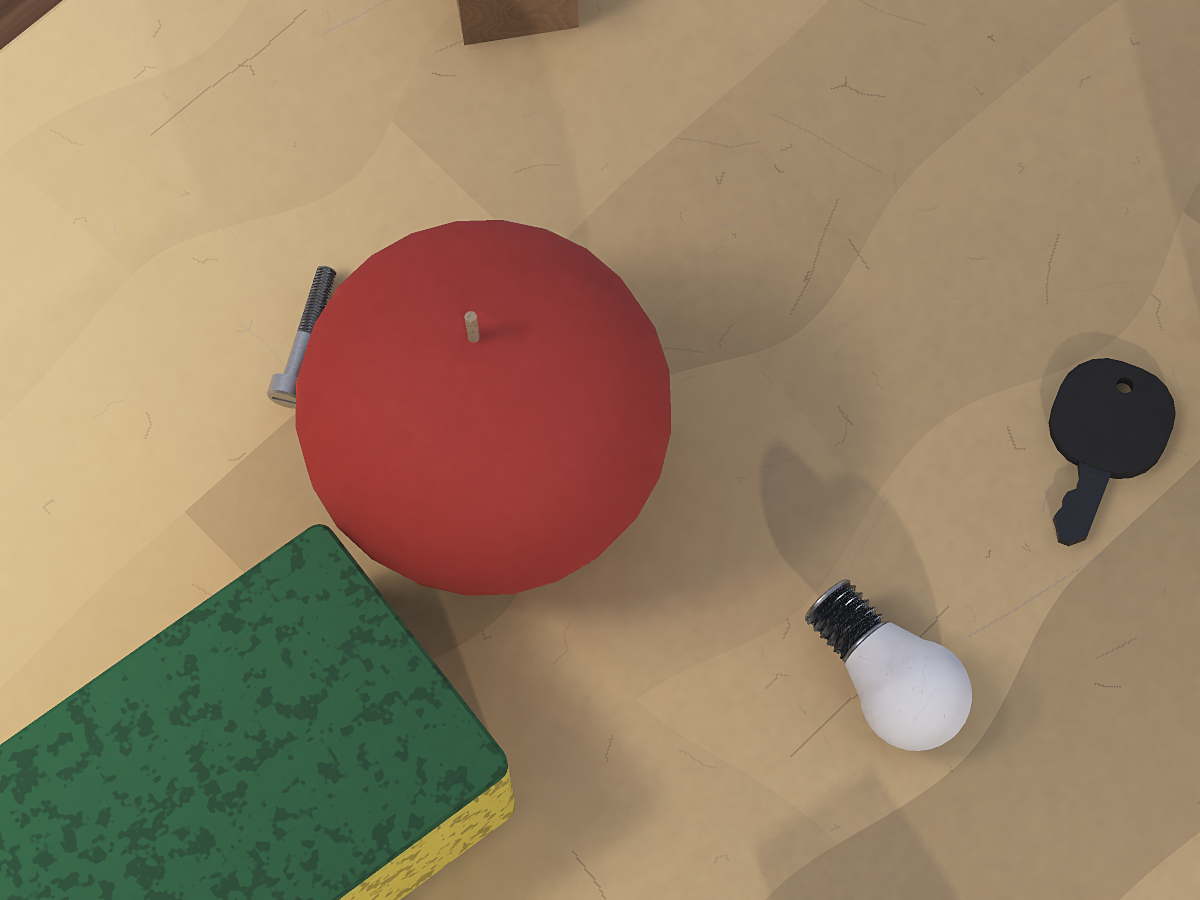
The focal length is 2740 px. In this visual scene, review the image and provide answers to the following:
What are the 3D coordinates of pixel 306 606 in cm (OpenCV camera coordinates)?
(-6.3, 3.3, 58.5)

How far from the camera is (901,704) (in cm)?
59.3

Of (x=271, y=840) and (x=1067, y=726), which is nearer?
(x=271, y=840)

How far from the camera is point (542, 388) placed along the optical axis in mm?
567

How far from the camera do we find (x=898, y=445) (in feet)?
2.10

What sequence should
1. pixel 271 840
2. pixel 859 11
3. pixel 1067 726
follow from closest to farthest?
pixel 271 840 → pixel 1067 726 → pixel 859 11

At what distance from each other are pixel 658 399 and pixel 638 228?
86mm

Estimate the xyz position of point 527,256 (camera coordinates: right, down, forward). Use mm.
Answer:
(-15, -41, 582)

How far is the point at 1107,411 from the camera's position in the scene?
63.8cm

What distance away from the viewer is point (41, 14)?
4.662ft

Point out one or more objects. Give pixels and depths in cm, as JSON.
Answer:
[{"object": "bulb", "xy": [894, 672], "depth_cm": 59.6}]

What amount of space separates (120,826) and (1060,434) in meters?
0.23

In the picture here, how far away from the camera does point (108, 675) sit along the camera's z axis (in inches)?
22.84

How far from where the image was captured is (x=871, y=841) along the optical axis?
0.60 m

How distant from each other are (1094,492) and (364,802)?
18.6 cm

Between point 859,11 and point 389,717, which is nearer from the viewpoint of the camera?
point 389,717

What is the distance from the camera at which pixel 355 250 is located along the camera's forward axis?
0.66 meters

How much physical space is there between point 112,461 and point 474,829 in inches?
5.02
